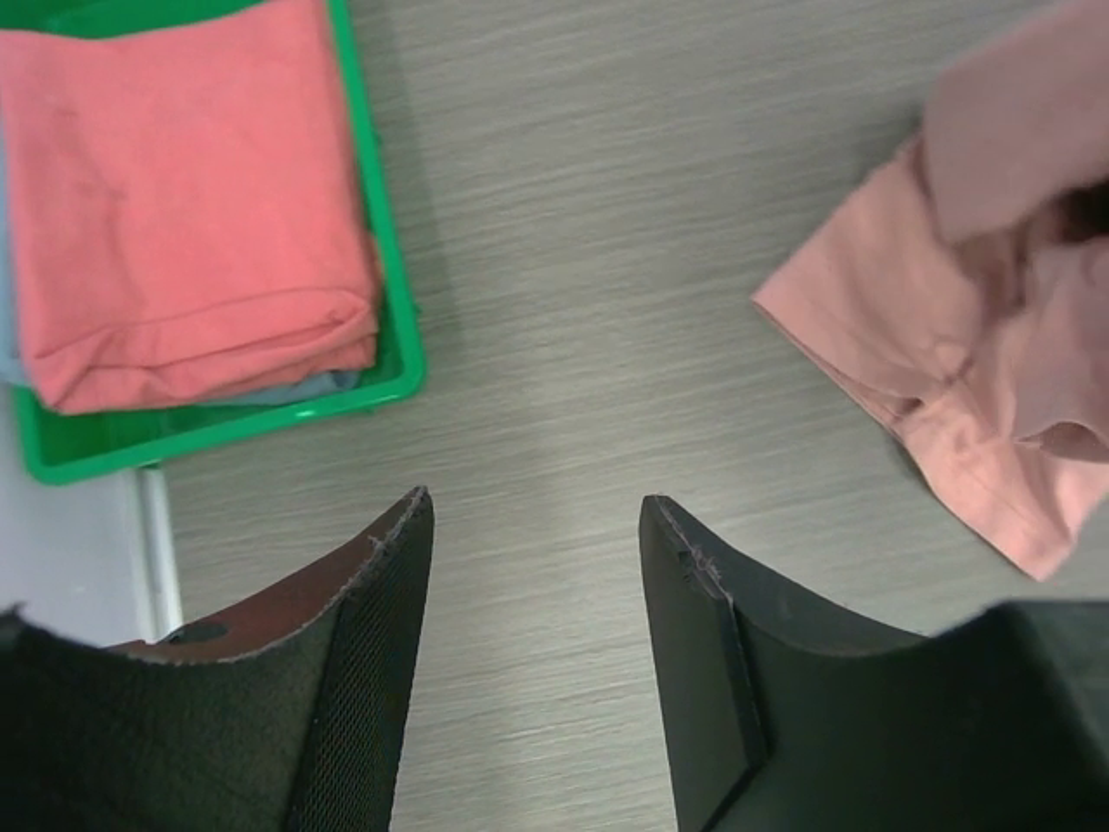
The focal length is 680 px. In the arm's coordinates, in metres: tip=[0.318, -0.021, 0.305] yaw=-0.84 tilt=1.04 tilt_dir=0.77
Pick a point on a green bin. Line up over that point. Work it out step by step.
Green bin: pixel (66, 449)
Going straight down, the gripper lands at: (577, 519)
Gap right in the image ≈ -0.314 m
Gap up in the image ≈ 0.042 m
Image right, in the arm's axes = (cos(yaw), sin(yaw)) = (cos(-0.84), sin(-0.84)) = (0.667, -0.745)
Image up, in the arm's axes = (-sin(yaw), cos(yaw)) = (0.745, 0.667)
Move = gap right × image right + gap up × image up = -0.314 × (0.667, -0.745) + 0.042 × (0.745, 0.667) = (-0.178, 0.262) m
Goal = tip + move = (0.318, -0.021) + (-0.178, 0.262) = (0.140, 0.241) m
Distance to move = √((-0.178)² + 0.262²) = 0.317 m
Lined up before the move (within 0.02 m)? 0.317 ≥ 0.02, so no
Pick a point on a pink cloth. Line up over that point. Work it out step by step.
Pink cloth: pixel (948, 295)
Going straight down, the gripper lands at: (577, 519)
Gap right in the image ≈ 0.244 m
Gap up in the image ≈ 0.142 m
Image right, in the arm's axes = (cos(yaw), sin(yaw)) = (cos(-0.84), sin(-0.84)) = (0.667, -0.745)
Image up, in the arm's axes = (-sin(yaw), cos(yaw)) = (0.745, 0.667)
Move = gap right × image right + gap up × image up = 0.244 × (0.667, -0.745) + 0.142 × (0.745, 0.667) = (0.269, -0.087) m
Goal = tip + move = (0.318, -0.021) + (0.269, -0.087) = (0.587, -0.108) m
Distance to move = √(0.269² + (-0.087)²) = 0.283 m
Lined up before the move (within 0.02 m)? 0.283 ≥ 0.02, so no
